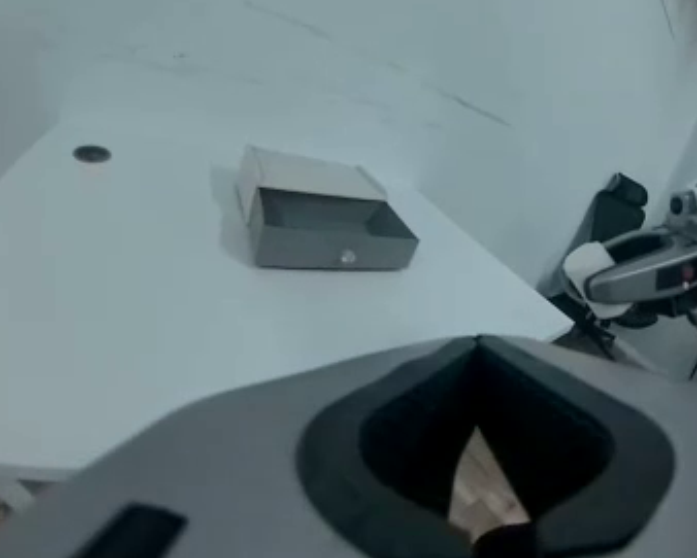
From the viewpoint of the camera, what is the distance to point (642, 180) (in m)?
1.49

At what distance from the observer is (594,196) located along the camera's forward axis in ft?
4.48

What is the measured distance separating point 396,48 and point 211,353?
675mm

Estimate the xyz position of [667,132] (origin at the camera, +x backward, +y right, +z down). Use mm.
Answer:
(-1234, 2178, -922)

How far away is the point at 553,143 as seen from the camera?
37.60 inches

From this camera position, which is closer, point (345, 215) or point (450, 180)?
point (345, 215)

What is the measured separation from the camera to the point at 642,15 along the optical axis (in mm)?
616

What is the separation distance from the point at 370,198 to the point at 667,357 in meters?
2.48

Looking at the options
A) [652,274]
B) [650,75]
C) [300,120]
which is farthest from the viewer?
[650,75]

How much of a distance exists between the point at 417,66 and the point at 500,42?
0.28 m

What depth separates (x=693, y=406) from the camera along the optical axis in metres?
0.04

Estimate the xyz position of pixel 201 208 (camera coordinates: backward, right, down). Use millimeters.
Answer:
(-475, -222, -92)

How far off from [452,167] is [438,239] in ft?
1.20

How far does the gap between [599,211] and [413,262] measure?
1.63 meters

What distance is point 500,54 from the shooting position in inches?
25.38

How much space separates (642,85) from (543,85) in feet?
3.09

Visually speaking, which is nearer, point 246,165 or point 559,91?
point 246,165

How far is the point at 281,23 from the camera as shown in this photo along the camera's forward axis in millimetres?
500

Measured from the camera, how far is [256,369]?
1.022 ft

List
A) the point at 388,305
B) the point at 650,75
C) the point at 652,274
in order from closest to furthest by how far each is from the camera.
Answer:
the point at 652,274
the point at 388,305
the point at 650,75

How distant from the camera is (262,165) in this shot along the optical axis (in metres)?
0.50

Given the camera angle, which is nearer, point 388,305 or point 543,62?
point 388,305

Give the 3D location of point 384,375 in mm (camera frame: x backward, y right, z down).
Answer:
(-89, 9, 27)
